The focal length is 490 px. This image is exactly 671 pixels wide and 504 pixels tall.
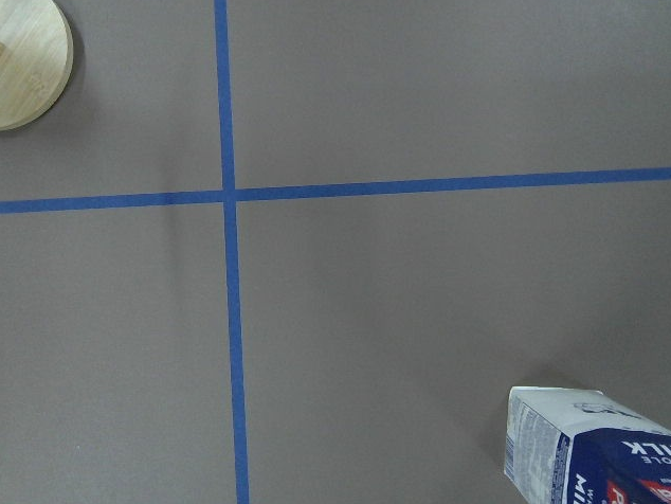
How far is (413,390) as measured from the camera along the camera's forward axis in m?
0.395

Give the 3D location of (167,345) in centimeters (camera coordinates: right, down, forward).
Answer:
(-13.6, 7.6, 39.8)

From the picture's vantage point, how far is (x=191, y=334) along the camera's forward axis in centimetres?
39.8

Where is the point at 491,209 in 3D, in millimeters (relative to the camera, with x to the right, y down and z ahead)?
(126, -35, 398)

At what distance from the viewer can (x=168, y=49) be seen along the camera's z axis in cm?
40.4

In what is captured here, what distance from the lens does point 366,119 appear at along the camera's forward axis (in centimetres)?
40.1

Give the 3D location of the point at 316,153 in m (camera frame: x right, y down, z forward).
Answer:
(-0.015, -0.081, 0.401)

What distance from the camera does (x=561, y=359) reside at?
394 mm

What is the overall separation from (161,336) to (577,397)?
320 mm

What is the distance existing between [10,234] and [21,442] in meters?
0.169

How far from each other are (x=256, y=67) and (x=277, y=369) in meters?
0.246

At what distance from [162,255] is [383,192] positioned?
187mm

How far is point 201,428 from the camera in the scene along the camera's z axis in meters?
0.397

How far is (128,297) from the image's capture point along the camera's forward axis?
1.311 feet

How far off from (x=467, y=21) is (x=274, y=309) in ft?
0.925

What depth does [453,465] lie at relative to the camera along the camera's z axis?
394 millimetres

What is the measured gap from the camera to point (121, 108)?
1.324 feet

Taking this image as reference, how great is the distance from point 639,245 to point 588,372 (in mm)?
110
